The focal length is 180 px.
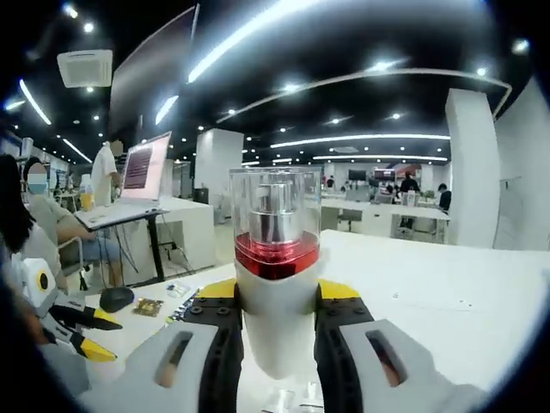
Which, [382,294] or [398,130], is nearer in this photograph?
[382,294]

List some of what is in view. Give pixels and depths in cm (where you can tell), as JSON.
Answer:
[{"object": "seated person", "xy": [34, 224]}, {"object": "laptop", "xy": [142, 168], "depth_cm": 51.6}, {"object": "white pump bottle", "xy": [275, 258], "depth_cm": 7.9}]

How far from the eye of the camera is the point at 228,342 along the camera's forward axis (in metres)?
0.054

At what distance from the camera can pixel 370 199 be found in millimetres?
3428

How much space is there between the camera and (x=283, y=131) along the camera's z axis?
491.4 cm

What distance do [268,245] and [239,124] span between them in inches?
203.75

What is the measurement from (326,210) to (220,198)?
109.24 inches

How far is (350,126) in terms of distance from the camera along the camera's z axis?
13.303ft

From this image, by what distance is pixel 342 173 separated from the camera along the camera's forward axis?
5.307 m

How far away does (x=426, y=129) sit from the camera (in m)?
2.951

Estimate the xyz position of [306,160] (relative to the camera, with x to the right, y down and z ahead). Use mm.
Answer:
(867, -1309, 5586)

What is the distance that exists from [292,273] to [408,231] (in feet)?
14.440

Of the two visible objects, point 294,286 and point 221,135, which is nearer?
point 294,286

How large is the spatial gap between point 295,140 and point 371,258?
4.948 m

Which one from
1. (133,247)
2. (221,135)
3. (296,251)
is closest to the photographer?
(296,251)

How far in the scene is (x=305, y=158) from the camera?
18.233 ft

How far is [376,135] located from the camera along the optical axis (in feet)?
13.079

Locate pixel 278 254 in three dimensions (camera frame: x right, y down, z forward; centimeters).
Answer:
(0.0, 2.3, 7.9)
